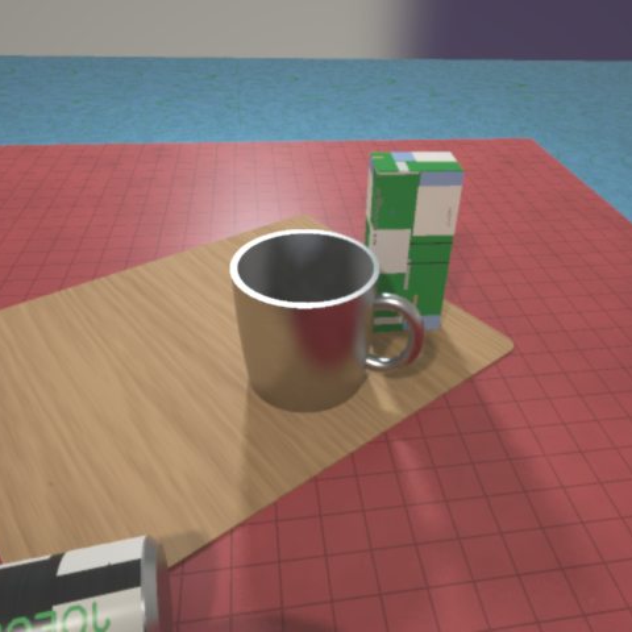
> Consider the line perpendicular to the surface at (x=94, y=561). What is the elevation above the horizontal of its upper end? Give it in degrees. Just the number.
72
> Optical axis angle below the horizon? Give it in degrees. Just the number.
36
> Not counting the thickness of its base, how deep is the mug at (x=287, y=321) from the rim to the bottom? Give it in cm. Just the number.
7.8
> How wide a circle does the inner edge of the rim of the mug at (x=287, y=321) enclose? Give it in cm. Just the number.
8.1
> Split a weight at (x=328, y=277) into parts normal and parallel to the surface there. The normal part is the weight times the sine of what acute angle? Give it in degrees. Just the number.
2
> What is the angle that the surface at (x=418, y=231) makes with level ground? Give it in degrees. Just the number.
90
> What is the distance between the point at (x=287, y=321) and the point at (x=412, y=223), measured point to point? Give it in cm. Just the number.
11.9
